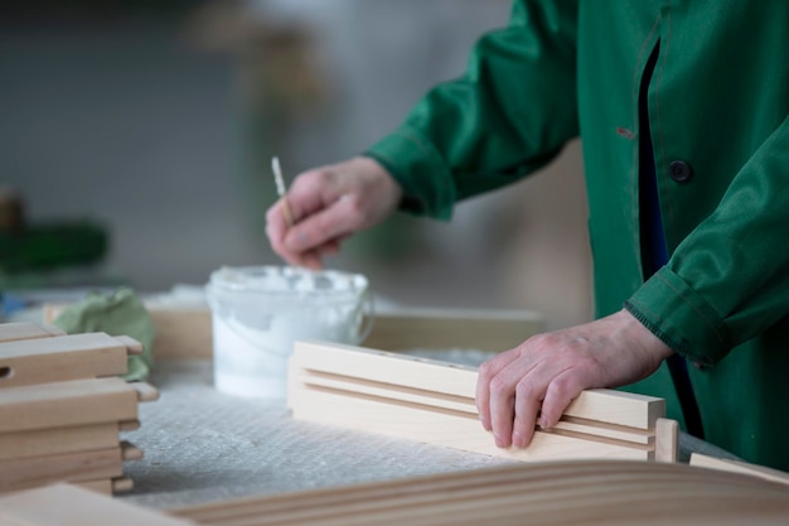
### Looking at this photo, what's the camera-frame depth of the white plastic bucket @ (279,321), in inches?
70.4 in

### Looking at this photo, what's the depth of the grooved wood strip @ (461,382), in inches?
61.1 in

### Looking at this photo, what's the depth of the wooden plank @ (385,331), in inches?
80.9 in

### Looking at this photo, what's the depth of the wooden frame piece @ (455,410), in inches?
61.6 in

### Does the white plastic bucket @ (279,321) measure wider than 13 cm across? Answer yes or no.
Yes

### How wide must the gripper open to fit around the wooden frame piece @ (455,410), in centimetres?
7.2 cm

